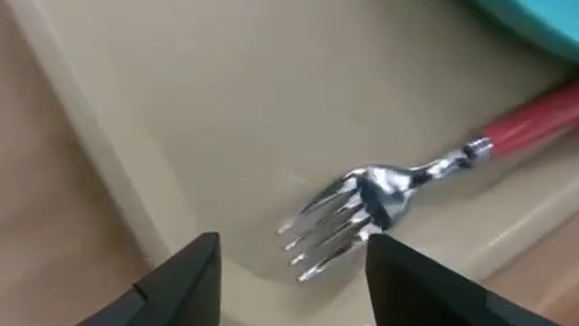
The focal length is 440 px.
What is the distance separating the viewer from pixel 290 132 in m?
0.173

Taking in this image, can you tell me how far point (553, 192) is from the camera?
8.27 inches

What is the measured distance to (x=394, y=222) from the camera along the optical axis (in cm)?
18.1

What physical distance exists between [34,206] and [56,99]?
3.7 centimetres

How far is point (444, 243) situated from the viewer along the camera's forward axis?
0.189 meters

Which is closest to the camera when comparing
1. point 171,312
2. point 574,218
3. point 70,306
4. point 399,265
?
point 171,312

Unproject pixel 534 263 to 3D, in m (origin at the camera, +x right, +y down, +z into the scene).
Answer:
(0.109, 0.045, 0.202)

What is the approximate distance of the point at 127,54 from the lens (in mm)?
155

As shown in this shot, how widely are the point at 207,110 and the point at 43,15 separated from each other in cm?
6.3

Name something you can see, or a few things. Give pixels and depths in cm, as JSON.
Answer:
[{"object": "fork", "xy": [399, 181], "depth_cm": 18.2}]

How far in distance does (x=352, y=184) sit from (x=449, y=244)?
0.052 meters

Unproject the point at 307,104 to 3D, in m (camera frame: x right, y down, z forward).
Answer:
(0.007, -0.023, 0.176)

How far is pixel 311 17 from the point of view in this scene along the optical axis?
0.182 metres

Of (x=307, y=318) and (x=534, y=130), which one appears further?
(x=534, y=130)

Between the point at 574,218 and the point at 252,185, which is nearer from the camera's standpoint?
the point at 252,185

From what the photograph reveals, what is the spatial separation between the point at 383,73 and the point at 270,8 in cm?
5.4

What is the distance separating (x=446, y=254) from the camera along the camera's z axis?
18.8 cm

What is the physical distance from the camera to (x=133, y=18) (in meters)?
0.158
